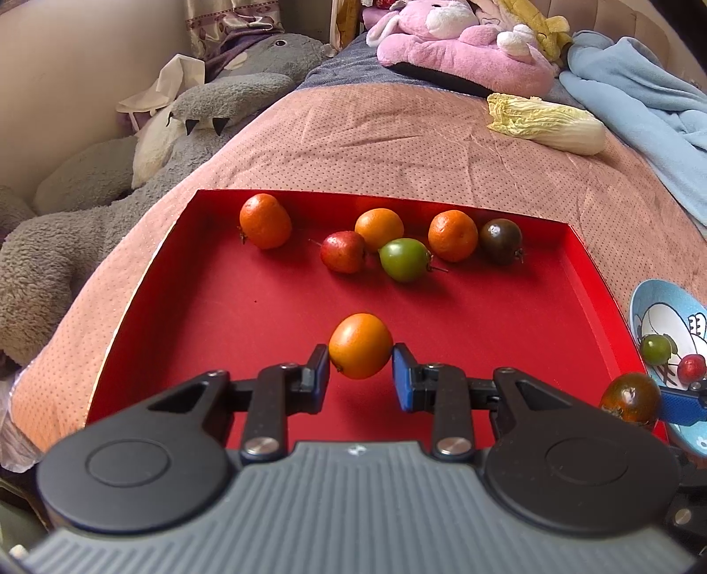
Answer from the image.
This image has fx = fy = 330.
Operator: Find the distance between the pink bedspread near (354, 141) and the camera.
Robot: roughly 35.8 centimeters
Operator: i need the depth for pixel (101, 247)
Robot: roughly 51.9 centimeters
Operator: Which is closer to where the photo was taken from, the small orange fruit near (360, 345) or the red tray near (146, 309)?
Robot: the small orange fruit
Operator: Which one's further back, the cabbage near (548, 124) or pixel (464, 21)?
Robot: pixel (464, 21)
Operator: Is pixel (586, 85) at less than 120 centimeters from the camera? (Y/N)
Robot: Y
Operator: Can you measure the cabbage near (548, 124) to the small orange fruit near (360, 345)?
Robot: roughly 46.9 centimeters
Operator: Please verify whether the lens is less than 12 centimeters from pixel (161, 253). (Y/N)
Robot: N
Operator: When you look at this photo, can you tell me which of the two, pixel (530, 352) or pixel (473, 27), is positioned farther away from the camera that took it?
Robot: pixel (473, 27)
